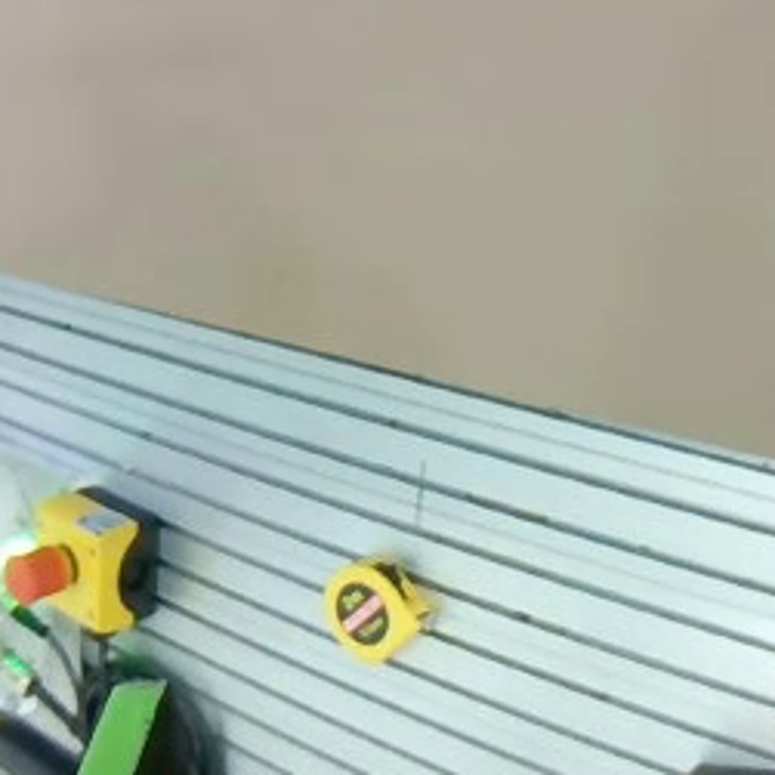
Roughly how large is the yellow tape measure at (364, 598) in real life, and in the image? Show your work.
Physical span ≈ 5.7 cm
Endpoints: (344, 571), (402, 647)
Apparent span = sqrt((402 - 344)^2 + (647 - 571)^2) = 96 px
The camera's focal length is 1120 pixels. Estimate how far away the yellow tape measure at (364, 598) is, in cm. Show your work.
Distance = focal length * physical span / apparent span = 1120 * 5.7 / 96 = 66.5 cm
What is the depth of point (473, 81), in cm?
42.8
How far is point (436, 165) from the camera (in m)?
0.443
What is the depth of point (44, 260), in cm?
58.3
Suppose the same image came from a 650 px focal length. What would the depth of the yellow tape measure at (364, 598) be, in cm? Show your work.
Distance = focal length * physical span / apparent span = 650 * 5.7 / 96 = 38.6 cm
